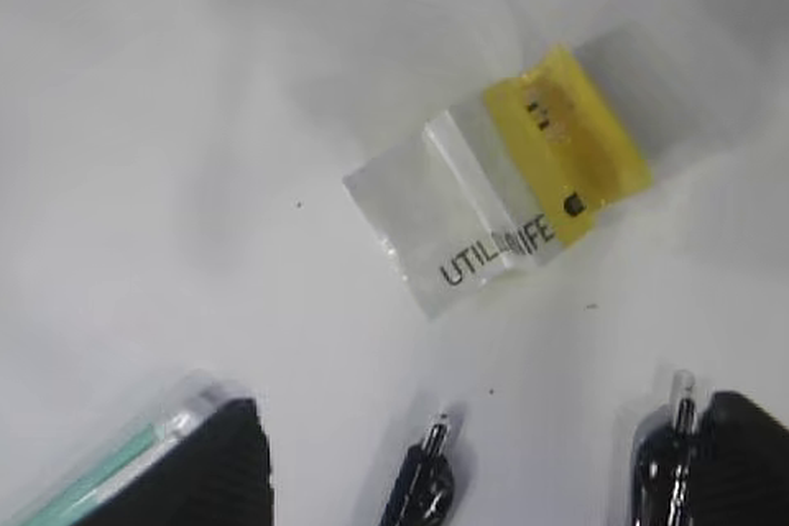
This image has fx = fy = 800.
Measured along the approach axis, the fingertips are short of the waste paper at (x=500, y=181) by 64 mm.
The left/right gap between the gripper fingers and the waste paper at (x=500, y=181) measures 7 mm right.
